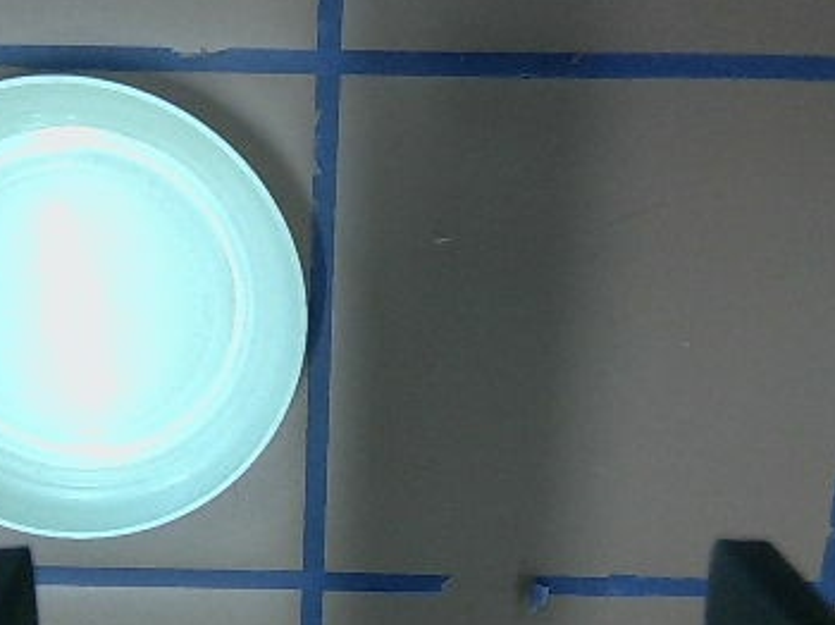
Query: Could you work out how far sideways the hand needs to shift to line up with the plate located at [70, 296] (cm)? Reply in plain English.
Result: Approximately 11.1 cm left.
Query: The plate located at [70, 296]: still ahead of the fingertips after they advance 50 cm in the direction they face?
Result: No
